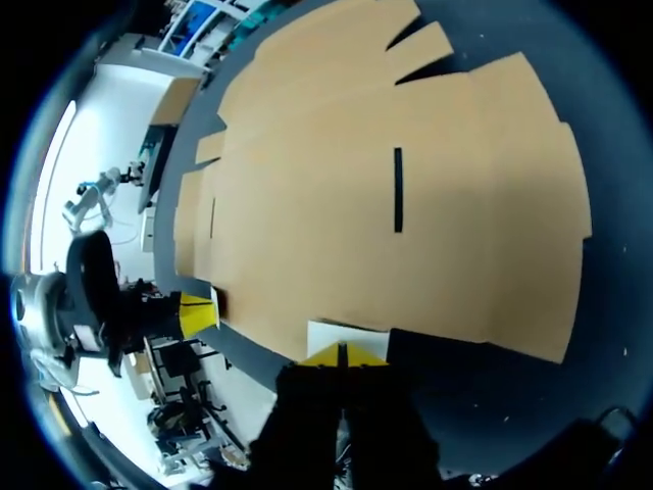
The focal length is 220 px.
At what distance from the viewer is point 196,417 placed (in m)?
1.575

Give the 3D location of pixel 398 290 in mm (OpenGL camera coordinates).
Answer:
(26, -13, -97)

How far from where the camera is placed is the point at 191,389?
2.291 m

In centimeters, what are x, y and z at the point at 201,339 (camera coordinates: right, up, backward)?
(-18.8, -10.3, -22.8)

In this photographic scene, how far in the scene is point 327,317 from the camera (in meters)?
0.118

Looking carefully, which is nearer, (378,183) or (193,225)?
(378,183)

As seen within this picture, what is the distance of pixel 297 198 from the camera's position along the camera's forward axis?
13.2cm

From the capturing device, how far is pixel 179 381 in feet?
7.268

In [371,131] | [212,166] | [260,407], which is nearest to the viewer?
[371,131]

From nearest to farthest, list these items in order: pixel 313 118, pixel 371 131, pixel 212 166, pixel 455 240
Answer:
pixel 455 240 → pixel 371 131 → pixel 313 118 → pixel 212 166

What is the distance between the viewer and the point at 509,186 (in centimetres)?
6.9

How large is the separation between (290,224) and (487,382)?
0.476 ft

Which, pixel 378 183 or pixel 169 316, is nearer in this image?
pixel 378 183

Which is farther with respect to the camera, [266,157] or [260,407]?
[260,407]

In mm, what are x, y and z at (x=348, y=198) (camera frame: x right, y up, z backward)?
(4, 34, -112)

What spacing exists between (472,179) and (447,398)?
0.106 m

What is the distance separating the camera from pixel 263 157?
153 mm

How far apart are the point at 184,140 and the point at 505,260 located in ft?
1.935

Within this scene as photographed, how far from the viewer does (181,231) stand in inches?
8.64

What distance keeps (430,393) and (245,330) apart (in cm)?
14.6

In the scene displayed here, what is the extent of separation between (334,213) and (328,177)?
0.024 m

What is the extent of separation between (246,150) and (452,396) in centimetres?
24.4

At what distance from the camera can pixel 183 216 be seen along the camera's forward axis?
0.219 meters
